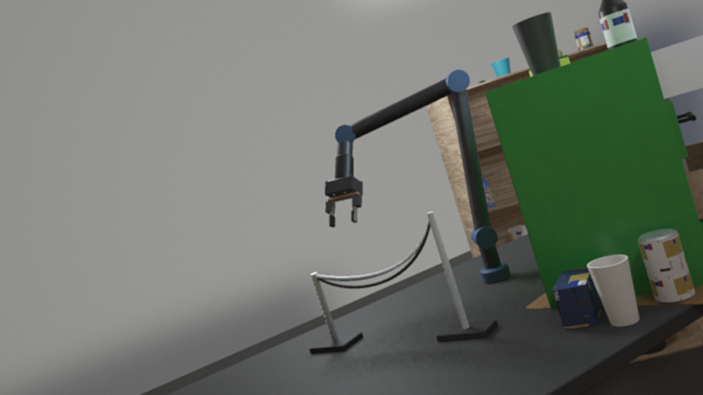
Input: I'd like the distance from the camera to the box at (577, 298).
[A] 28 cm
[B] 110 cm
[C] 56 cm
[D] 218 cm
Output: [B] 110 cm
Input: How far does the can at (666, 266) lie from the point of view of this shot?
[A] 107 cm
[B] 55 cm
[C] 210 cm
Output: [A] 107 cm
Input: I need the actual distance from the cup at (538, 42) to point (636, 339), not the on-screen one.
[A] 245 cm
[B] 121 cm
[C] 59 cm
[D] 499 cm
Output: [C] 59 cm
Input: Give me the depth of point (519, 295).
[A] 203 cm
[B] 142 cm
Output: [B] 142 cm
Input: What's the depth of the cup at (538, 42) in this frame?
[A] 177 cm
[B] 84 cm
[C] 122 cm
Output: [C] 122 cm
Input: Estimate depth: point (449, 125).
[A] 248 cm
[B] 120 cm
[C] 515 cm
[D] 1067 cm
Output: [A] 248 cm
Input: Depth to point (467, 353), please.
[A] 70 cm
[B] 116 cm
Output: [B] 116 cm
